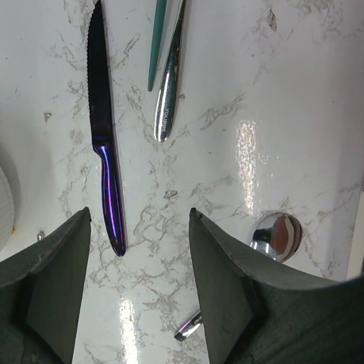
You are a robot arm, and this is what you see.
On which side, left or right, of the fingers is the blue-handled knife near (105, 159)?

left

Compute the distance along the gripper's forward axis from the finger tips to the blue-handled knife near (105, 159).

103 mm

